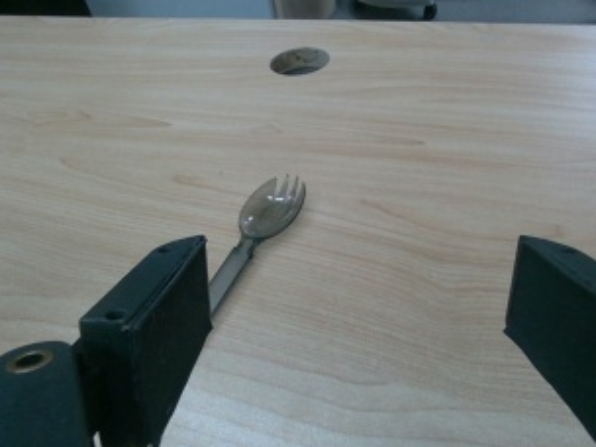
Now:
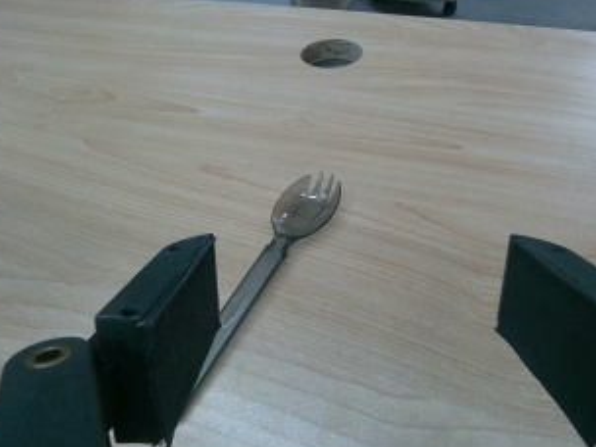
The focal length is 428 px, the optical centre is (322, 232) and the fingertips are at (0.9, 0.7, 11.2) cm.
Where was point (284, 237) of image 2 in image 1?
[250, 239]
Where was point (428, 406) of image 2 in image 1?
[389, 390]
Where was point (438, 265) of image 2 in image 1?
[400, 256]
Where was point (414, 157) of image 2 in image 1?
[378, 155]
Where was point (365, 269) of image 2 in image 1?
[330, 264]
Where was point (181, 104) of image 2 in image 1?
[154, 119]
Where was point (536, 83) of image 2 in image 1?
[497, 77]
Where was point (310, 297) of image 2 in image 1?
[276, 294]
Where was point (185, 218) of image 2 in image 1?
[156, 227]
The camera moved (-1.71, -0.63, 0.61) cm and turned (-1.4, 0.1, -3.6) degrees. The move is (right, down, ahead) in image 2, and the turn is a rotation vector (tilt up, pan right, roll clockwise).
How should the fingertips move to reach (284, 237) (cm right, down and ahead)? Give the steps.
Match in image 1: (250, 239)
Lens distortion: small
Without the rotation = (250, 239) rotated by (1.4, -0.1, 3.6) degrees = (249, 224)
Shift in x = 249 - 284 = -35 px
Pixels from centre = 249 - 322 = -73 px
Depth = (focal length * move right - pixels from centre * move ahead) / shift = (428 * (-1.71) - (-73) * 0.61) / (-35) = (-731.88 - (-44.53)) / (-35) = -687.35 / (-35) = 19.6 cm
Right of the camera = (x - centre x) * depth / focal length = (284 - 322) * 19.6 / 428 = -1.7 cm
Down from the camera = (y - centre y) * depth / focal length = (237 - 232) * 19.6 / 428 = 0.2 cm
From the fingertips = (right, down, depth) - fingertips = (-1.7, 0.2, 19.6) - (0.9, 0.7, 11.2) = (-2.6, -0.5, 8.4) cm
Would closing now pinch that exact spot? no
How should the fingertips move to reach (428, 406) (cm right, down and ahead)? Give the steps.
Match in image 1: (389, 390)
Lens distortion: small
Without the rotation = (389, 390) rotated by (1.4, -0.1, 3.6) degrees = (378, 382)
Shift in x = 378 - 428 = -50 px
Pixels from centre = 378 - 322 = 56 px
Depth = (focal length * move right - pixels from centre * move ahead) / shift = (428 * (-1.71) - 56 * 0.61) / (-50) = (-731.88 - 34.16) / (-50) = -766.04 / (-50) = 15.3 cm
Right of the camera = (x - centre x) * depth / focal length = (428 - 322) * 15.3 / 428 = 3.8 cm
Down from the camera = (y - centre y) * depth / focal length = (406 - 232) * 15.3 / 428 = 6.2 cm
From the fingertips = (right, down, depth) - fingertips = (3.8, 6.2, 15.3) - (0.9, 0.7, 11.2) = (2.9, 5.5, 4.1) cm
Would closing now pinch that exact spot? no
